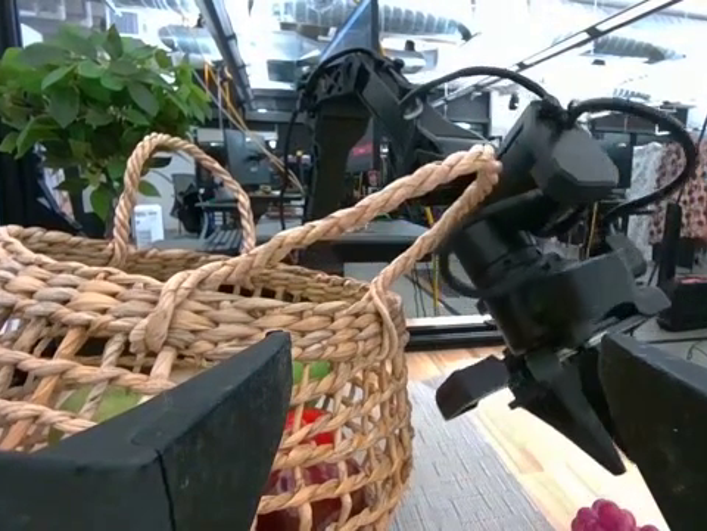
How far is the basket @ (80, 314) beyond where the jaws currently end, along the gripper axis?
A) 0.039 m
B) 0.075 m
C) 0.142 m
B) 0.075 m
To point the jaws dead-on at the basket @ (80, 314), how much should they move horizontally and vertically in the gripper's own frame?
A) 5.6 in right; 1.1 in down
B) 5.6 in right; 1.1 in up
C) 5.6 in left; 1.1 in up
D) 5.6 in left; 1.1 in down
D) 5.6 in left; 1.1 in down
